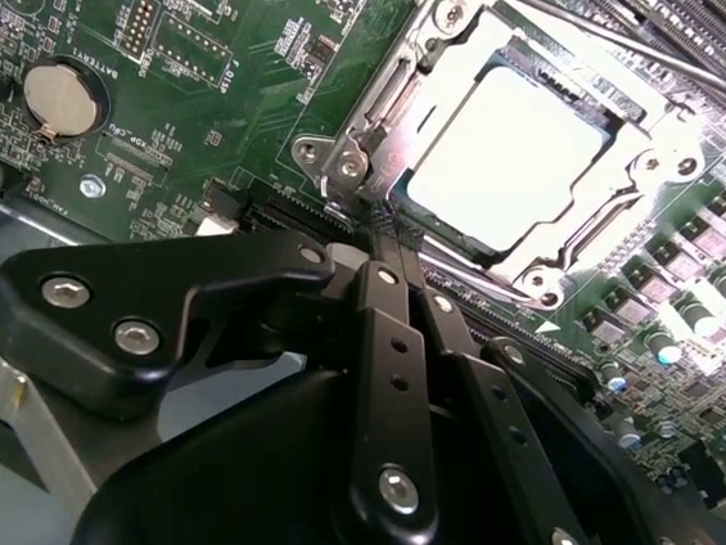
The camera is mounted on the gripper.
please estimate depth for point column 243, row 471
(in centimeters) 6.4 cm
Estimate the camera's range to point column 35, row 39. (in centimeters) 13.5 cm
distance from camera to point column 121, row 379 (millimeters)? 65 mm
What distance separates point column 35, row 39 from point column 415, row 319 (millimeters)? 127 mm
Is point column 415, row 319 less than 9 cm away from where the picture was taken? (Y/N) N
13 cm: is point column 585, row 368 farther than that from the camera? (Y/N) Y
